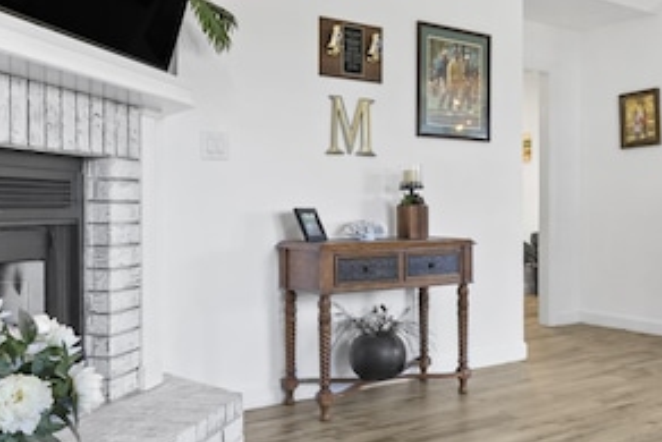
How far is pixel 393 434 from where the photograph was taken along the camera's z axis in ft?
9.94

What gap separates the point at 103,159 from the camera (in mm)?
2849

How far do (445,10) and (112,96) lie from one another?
2095 mm

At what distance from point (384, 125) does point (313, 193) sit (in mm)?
552

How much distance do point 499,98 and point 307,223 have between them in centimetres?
154

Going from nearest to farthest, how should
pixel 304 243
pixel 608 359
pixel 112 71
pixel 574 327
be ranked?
pixel 112 71 → pixel 304 243 → pixel 608 359 → pixel 574 327

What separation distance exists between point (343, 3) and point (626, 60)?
8.89 feet

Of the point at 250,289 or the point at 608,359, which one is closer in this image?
the point at 250,289

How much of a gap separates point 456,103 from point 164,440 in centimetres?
258

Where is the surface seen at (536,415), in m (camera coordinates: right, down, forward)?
(0.91, 0.86, 3.20)

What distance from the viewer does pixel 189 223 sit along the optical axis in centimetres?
346

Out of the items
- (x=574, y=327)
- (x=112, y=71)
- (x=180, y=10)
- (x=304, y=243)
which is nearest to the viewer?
(x=112, y=71)

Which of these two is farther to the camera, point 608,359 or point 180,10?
point 608,359

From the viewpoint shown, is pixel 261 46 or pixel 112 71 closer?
pixel 112 71

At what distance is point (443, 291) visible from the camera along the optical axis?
4.13 metres

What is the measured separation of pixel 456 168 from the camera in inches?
166

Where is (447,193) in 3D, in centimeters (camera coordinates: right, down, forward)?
(67, -16, 419)

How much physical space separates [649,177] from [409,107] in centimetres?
230

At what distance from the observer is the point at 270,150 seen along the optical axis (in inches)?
144

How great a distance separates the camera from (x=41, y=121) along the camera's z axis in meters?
2.46

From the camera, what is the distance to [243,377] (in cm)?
357

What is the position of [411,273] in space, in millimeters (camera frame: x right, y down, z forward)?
(392, 247, 3530)

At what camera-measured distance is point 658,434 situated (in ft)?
9.38
